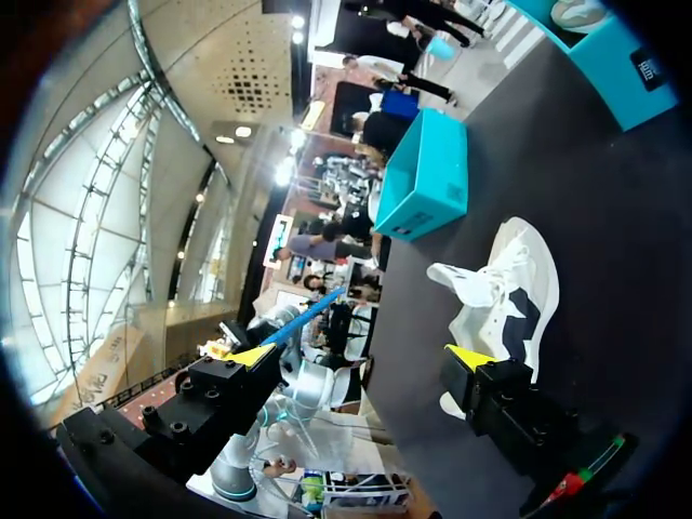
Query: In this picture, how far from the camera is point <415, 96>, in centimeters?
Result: 270.4
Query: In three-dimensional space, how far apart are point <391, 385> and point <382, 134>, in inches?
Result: 94.1
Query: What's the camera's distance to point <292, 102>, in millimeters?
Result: 4192
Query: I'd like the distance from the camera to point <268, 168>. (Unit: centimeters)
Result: 550.4
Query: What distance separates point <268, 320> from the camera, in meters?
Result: 0.369
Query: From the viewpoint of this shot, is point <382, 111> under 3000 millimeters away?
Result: Yes.
